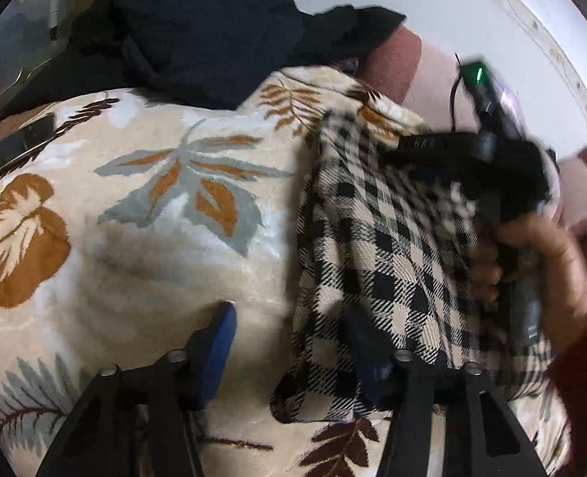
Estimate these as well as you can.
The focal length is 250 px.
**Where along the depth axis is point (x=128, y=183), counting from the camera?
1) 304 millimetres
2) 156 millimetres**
2

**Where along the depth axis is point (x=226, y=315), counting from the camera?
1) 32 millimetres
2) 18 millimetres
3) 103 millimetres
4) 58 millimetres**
3

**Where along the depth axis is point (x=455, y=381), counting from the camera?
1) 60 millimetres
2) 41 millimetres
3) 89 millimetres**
1

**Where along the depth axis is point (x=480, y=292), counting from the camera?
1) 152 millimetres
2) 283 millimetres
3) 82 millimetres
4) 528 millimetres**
1

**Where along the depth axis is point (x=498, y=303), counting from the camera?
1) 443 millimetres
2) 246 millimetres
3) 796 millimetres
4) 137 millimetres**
4

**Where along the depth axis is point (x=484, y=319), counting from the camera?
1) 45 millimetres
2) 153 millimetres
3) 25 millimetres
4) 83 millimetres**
2

